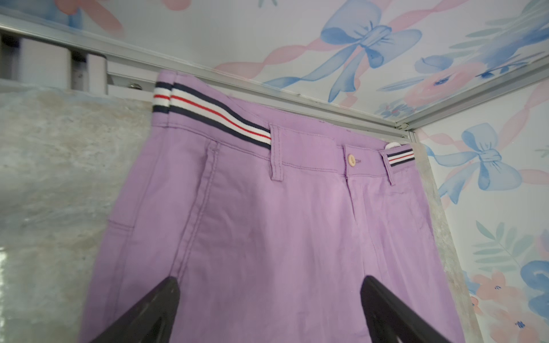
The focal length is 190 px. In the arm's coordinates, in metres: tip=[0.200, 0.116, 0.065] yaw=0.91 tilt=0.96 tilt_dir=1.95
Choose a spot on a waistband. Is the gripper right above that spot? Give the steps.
Waistband: at (292, 139)
Going straight down, the gripper lands at: (230, 270)
Error right in the picture ~ 0.058 m
Error up in the picture ~ 0.110 m
Picture right, in the arm's axes = (cos(yaw), sin(yaw)) = (cos(0.91), sin(0.91)) = (0.614, 0.790)
Picture up, in the arm's axes = (-sin(yaw), cos(yaw)) = (-0.790, 0.614)
Move = error right * picture right + error up * picture up = 0.058 * (0.614, 0.790) + 0.110 * (-0.790, 0.614) = (-0.051, 0.113) m
Goal = tip + move = (0.200, 0.116) + (-0.051, 0.113) = (0.149, 0.229) m
Length of the move = sqrt((-0.051)**2 + 0.113**2) = 0.124 m
Lined up (within 0.02 m)? 0.124 >= 0.02, so no
